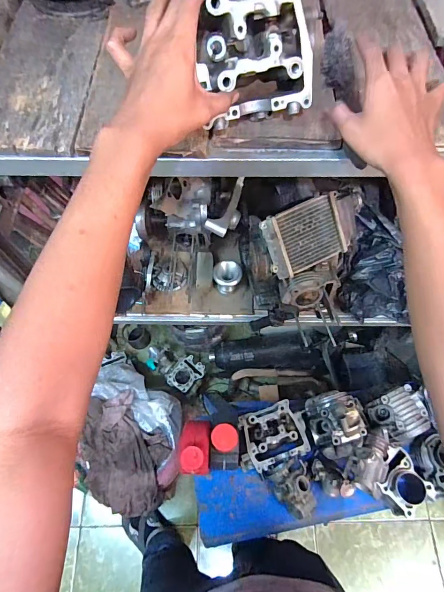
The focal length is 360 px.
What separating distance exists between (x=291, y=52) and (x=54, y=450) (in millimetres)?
449

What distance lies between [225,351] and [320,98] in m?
0.965

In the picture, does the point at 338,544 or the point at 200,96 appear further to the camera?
the point at 338,544

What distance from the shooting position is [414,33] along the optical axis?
1.884ft

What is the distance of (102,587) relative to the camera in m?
1.129

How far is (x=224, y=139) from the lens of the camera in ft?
1.526

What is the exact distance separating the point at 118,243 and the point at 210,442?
0.543 meters

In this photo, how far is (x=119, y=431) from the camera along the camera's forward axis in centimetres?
112.6

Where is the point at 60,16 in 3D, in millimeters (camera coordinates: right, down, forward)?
(-261, -451, 585)

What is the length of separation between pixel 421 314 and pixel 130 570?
4.252 feet

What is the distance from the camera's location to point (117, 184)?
30.1cm

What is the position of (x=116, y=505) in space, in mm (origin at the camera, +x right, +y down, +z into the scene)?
(-309, 617, 1043)

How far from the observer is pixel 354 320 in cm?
93.5

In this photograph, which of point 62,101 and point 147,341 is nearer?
point 62,101

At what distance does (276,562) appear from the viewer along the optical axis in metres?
0.862

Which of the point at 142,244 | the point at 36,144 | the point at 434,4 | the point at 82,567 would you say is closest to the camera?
the point at 36,144

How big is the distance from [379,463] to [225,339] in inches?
29.23

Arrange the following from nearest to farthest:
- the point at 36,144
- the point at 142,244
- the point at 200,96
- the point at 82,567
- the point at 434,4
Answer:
the point at 200,96 < the point at 36,144 < the point at 434,4 < the point at 142,244 < the point at 82,567

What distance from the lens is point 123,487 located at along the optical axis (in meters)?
1.046

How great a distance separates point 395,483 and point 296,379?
1.829 ft

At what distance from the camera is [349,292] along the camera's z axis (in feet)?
3.064

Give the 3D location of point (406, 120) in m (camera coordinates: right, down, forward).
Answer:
(0.183, -0.173, 0.352)

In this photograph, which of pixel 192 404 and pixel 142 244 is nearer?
pixel 142 244
